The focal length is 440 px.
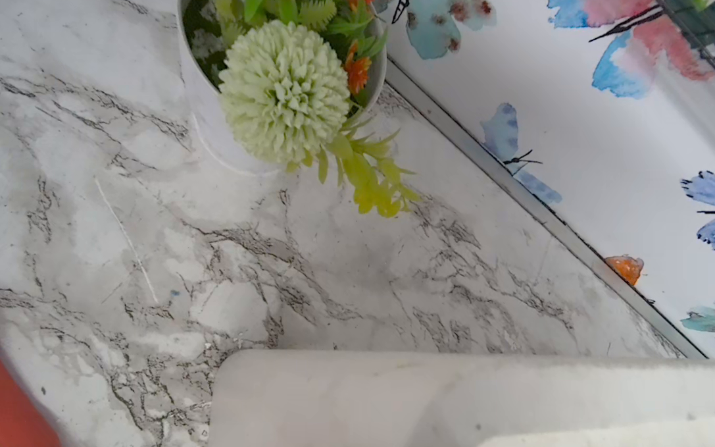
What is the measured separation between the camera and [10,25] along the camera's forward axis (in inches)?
12.30

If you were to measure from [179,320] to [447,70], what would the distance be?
0.310 m

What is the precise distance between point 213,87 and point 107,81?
13.9 centimetres

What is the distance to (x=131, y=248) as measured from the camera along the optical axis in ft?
1.030

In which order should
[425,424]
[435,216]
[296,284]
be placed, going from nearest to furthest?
[425,424]
[296,284]
[435,216]

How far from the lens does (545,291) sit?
0.469 meters

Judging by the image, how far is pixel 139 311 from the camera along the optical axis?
308 mm

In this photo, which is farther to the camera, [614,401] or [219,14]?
[219,14]

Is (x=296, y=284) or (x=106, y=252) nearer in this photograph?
(x=106, y=252)

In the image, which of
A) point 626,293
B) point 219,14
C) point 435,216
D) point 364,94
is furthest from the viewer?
point 626,293

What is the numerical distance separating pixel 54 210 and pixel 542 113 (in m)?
0.395

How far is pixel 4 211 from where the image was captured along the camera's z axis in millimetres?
289

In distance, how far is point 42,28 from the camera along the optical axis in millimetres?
319

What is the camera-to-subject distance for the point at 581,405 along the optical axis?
0.094 m

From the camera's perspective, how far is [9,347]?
27.7cm

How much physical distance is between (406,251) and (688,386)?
29.7 cm

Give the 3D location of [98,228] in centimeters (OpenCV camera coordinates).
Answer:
(-17.5, 0.3, 30.8)

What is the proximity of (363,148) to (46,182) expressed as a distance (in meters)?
0.213

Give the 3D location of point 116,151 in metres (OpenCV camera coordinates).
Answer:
(-0.170, -0.047, 0.323)

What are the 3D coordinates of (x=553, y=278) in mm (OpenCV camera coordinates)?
(217, 57, 476)

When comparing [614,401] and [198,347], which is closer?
[614,401]

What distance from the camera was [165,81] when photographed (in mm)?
346

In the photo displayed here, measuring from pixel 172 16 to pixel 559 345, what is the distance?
0.467m
